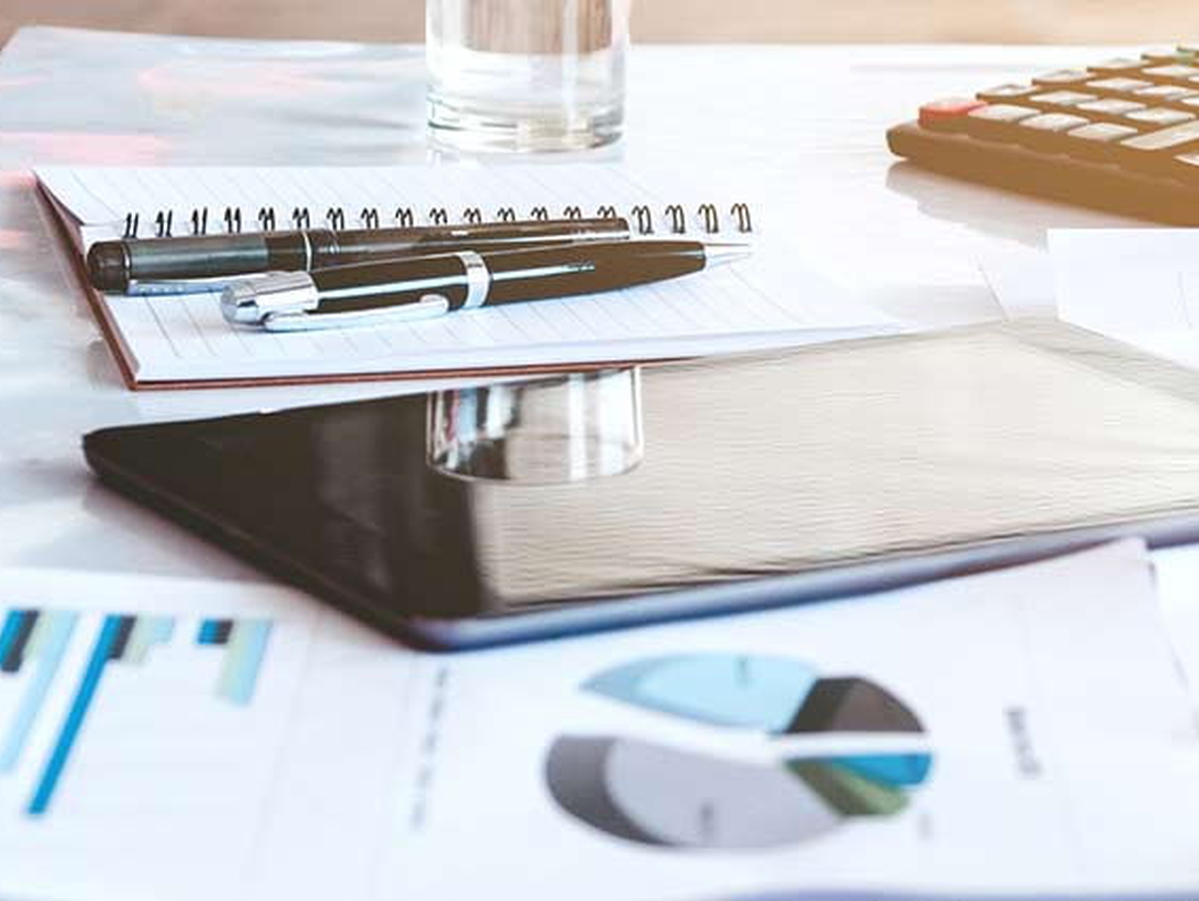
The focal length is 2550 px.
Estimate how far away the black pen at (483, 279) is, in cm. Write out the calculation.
Edge pixels: (223, 312), (747, 246)
Physical size across the line of sight ≈ 14.6 cm
Size in pixels = √((747 − 223)² + (312 − 246)²) = 528 px
Depth = focal length × physical size ÷ size in pixels = 2550 × 14.6 ÷ 528 = 70.5 cm
